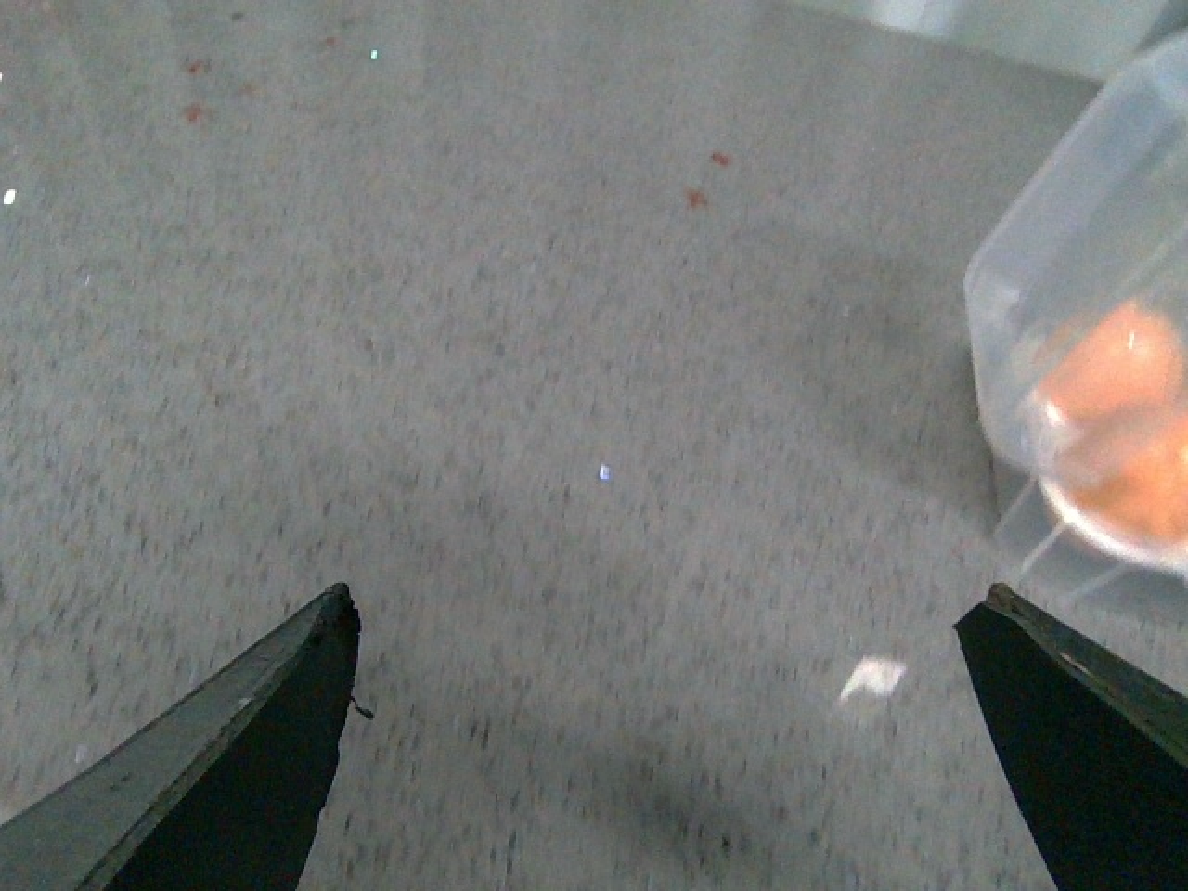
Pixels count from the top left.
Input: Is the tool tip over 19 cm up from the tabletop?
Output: No.
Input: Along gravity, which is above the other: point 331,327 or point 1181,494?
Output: point 1181,494
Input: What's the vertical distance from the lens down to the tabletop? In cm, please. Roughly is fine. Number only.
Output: 19
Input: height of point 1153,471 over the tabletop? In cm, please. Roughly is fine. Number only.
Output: 5
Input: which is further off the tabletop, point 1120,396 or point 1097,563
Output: point 1120,396
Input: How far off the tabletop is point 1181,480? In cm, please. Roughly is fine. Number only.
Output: 5
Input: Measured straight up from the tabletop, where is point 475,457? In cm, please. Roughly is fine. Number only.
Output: 0
